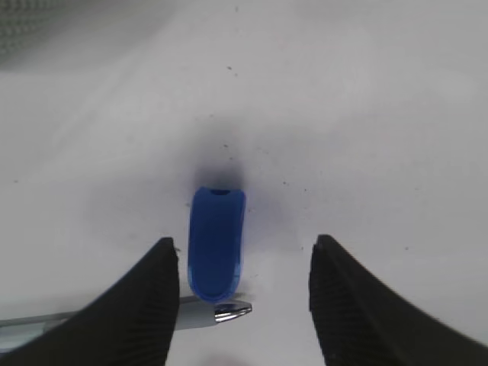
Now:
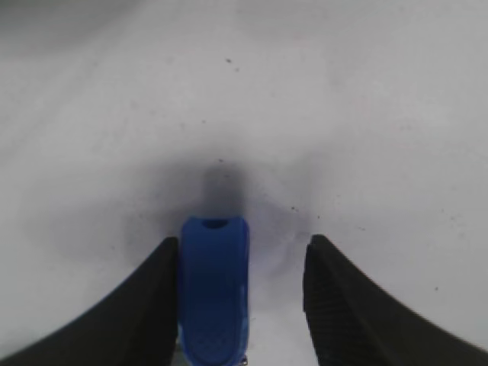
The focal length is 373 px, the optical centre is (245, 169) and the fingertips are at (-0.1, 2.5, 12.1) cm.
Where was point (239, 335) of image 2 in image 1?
[233, 275]
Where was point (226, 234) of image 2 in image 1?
[228, 200]
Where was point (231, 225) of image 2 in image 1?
[232, 193]
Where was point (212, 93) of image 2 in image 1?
[218, 92]
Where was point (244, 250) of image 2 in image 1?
[240, 212]
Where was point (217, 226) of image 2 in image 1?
[222, 193]
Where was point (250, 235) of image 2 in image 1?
[246, 201]
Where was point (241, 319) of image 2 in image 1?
[234, 264]
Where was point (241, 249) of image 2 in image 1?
[238, 212]
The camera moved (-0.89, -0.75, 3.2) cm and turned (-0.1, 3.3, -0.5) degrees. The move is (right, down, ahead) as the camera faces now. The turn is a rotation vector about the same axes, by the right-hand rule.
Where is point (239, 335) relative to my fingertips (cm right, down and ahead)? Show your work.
Match in image 1: (233, 275)
Lens distortion: small
With the camera's turn undone = (233, 275) rotated by (0.1, -3.3, 0.5) degrees = (211, 274)
Shift in y = 274 - 335 = -61 px
Pixels from centre = 274 - 169 = 105 px
Depth = (focal length * move down - pixels from centre * move ahead) / shift = (373 * (-0.75) - 105 * 3.2) / (-61) = (-279.75 - 336) / (-61) = -615.75 / (-61) = 10.1 cm
Right of the camera = (x - centre x) * depth / focal length = (239 - 245) * 10.1 / 373 = -0.2 cm
Down from the camera = (y - centre y) * depth / focal length = (335 - 169) * 10.1 / 373 = 4.5 cm
Offset = (right, down, depth) - fingertips = (-0.2, 4.5, 10.1) - (-0.1, 2.5, 12.1) = (-0.1, 2.0, -2.0) cm
Between the fingers? maybe
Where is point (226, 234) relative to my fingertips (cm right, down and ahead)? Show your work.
Match in image 1: (228, 200)
Lens distortion: small
With the camera's turn undone = (228, 200) rotated by (0.1, -3.3, 0.5) degrees = (206, 199)
Shift in y = 199 - 234 = -35 px
Pixels from centre = 199 - 169 = 30 px
Depth = (focal length * move down - pixels from centre * move ahead) / shift = (373 * (-0.75) - 30 * 3.2) / (-35) = (-279.75 - 96) / (-35) = -375.75 / (-35) = 10.7 cm
Right of the camera = (x - centre x) * depth / focal length = (226 - 245) * 10.7 / 373 = -0.5 cm
Down from the camera = (y - centre y) * depth / focal length = (234 - 169) * 10.7 / 373 = 1.9 cm
Offset = (right, down, depth) - fingertips = (-0.5, 1.9, 10.7) - (-0.1, 2.5, 12.1) = (-0.4, -0.6, -1.4) cm
Between the fingers? maybe
